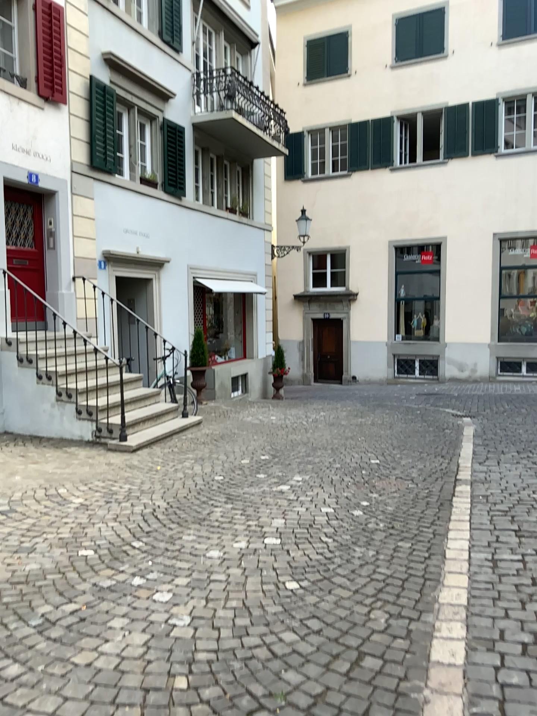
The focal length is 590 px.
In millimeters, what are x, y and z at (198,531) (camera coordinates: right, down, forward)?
(-497, 1228, 4152)

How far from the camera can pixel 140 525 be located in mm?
4266

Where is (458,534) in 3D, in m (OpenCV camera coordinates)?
(1.32, 1.24, 4.14)

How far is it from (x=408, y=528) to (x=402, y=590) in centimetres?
103

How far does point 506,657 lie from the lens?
254 cm

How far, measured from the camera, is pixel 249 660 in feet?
8.30

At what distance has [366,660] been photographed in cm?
255

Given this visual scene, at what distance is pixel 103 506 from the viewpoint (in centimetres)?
473

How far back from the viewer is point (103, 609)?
296cm

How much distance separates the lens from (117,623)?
2818 mm

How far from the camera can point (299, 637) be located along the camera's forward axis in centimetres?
273

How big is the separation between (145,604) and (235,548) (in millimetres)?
912

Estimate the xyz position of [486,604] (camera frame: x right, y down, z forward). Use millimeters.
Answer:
(1110, 1270, 3037)

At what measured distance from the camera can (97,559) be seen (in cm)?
364
